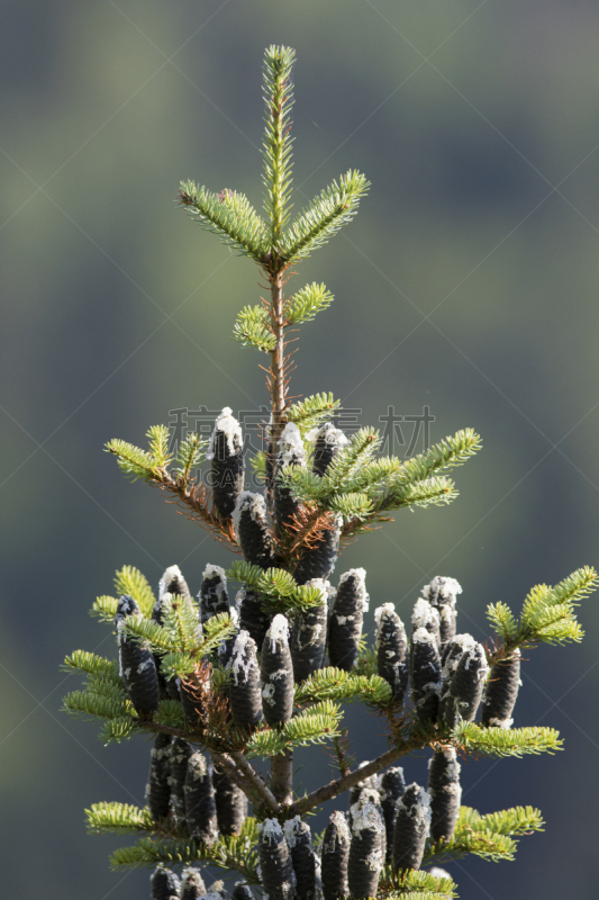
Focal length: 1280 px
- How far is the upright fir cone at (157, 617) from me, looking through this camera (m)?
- 0.853 metres.
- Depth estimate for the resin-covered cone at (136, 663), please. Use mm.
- 820 millimetres.
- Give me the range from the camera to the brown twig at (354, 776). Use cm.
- 87.0 centimetres.
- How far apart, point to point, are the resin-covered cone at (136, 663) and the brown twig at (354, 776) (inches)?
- 6.8 inches.
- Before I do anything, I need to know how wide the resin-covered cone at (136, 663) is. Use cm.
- 2.2 centimetres.
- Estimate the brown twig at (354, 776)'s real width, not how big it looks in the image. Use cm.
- 0.8 centimetres.
